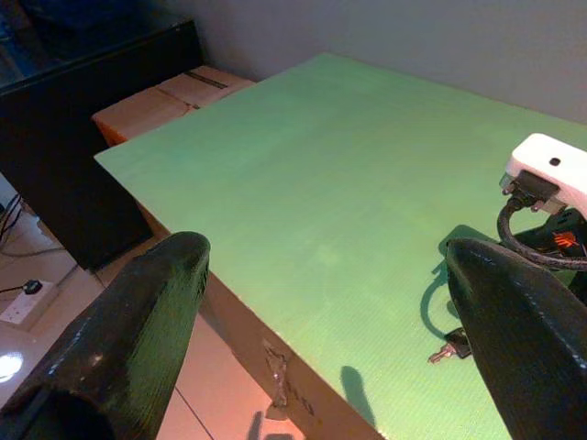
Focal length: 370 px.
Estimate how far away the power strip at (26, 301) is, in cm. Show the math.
Physical size ≈ 8.0 cm
Edge pixels: (18, 294), (41, 315)
Apparent size = √((41 − 18)² + (315 − 294)²) = 31 px
Depth = focal length × physical size ÷ apparent size = 370 × 8.0 ÷ 31 = 95.5 cm
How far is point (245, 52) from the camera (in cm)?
83.0
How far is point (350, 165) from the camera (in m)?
0.435
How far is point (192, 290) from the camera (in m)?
0.088
